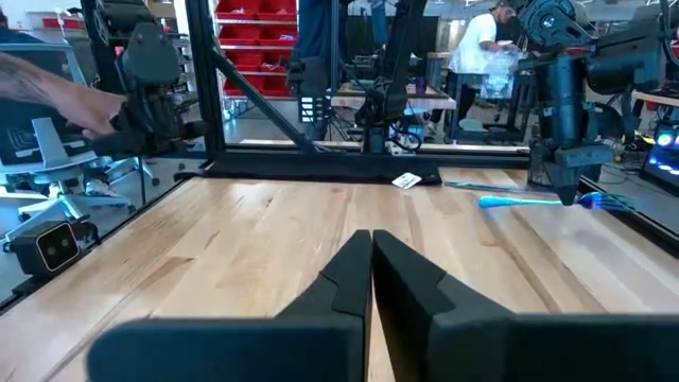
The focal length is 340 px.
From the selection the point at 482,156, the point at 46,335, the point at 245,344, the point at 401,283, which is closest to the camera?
the point at 245,344

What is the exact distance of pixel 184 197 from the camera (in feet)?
1.915

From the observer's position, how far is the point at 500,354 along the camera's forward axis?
1.55 inches

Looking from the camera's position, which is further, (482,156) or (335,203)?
(482,156)

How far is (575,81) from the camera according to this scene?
44.3 cm

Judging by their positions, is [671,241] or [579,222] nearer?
[671,241]

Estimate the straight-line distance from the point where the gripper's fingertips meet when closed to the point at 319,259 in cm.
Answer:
31.2

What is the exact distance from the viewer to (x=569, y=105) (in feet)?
1.483

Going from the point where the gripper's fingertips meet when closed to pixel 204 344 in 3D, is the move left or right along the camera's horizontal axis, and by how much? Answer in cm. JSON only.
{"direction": "left", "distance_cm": 2.3}

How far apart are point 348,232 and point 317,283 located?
1.333 feet

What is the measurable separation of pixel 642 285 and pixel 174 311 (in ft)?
1.594

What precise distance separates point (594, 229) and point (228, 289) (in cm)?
49.6

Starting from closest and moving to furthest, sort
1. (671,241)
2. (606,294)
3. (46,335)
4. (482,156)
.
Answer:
(46,335), (606,294), (671,241), (482,156)

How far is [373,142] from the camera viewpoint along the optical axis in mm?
741

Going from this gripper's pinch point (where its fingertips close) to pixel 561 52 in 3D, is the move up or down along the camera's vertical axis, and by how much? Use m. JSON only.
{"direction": "up", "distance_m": 0.195}

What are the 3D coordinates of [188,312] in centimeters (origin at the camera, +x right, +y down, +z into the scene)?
(-14.4, 12.0, 32.7)

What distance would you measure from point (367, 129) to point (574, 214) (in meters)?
0.403

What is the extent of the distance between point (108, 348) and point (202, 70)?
770 mm

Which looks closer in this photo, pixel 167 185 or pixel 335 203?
pixel 335 203

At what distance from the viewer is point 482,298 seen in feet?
0.211

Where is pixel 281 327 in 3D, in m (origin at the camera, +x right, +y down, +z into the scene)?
(-0.006, 0.014, 0.033)

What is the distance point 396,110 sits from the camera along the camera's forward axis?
693 mm

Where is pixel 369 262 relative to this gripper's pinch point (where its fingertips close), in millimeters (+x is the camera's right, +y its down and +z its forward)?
(-3, -1, -28)

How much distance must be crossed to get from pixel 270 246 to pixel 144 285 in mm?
144

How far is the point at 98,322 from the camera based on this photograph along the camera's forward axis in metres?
0.314

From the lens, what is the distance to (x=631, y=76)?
15.88 inches

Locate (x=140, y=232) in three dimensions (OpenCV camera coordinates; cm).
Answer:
(-27.3, 6.2, 47.1)
